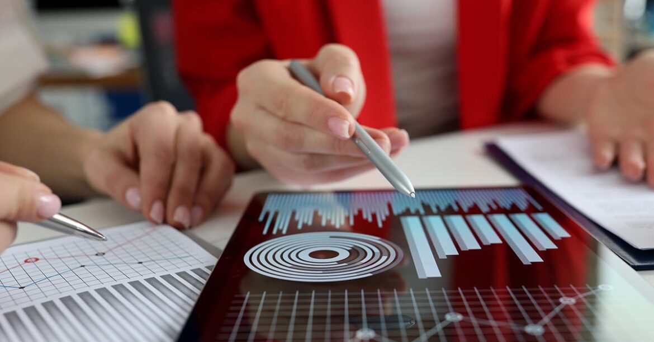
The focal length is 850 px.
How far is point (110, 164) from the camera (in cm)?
59.5
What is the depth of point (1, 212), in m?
0.43
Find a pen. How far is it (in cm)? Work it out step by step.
Position in the image: (362, 139)
Endpoints: (292, 60), (415, 196)
Span in pixels = √((415 - 292)² + (196 - 60)²) = 183 px
Physical span ≈ 11.0 cm
Depth = focal length · physical span / span in pixels = 850 · 11.0 / 183 = 51.1 cm
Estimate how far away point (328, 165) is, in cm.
57.6
